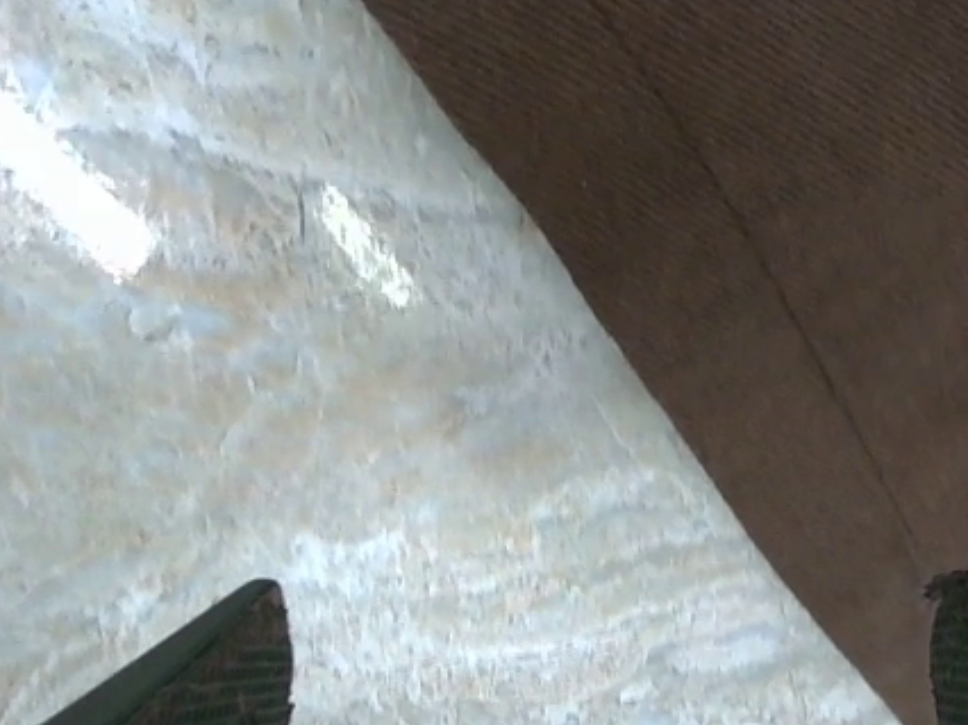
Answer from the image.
What's the range from the camera to the pants at column 882, row 92 (metres)? Leave out the unit. 0.121
How do I reposition the tool tip sideways and up or down so it's aimed at the pants at column 882, row 92 (metres)? Leave out the unit. Count right and up as positive. [0.037, 0.045]
